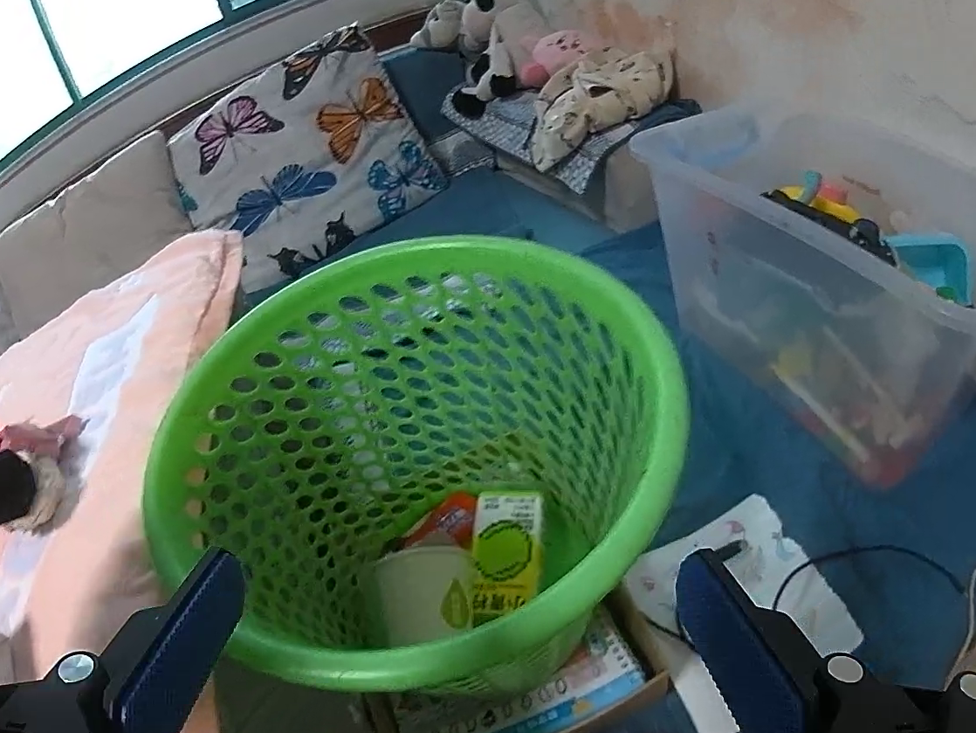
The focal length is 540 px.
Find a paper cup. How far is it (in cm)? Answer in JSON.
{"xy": [423, 584], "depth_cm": 33.7}
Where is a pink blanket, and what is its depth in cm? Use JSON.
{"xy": [113, 360], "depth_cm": 40.5}
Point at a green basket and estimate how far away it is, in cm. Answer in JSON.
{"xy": [414, 371], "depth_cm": 39.5}
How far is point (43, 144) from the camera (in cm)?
141.9
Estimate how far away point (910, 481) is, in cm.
39.8
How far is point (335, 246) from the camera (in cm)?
116.8
